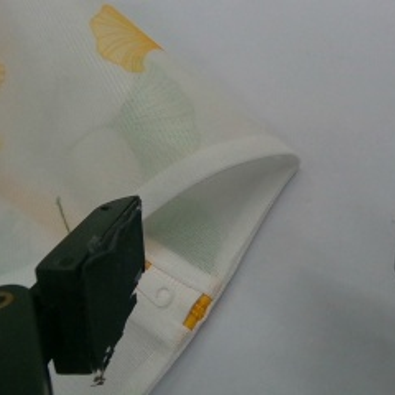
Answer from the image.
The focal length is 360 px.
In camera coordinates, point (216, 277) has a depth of 13.8 centimeters.
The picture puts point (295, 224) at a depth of 14.4 centimeters.
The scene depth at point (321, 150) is 16.0 centimeters.
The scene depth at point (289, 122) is 17.1 centimeters.
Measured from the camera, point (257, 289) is 13.4 centimeters away.
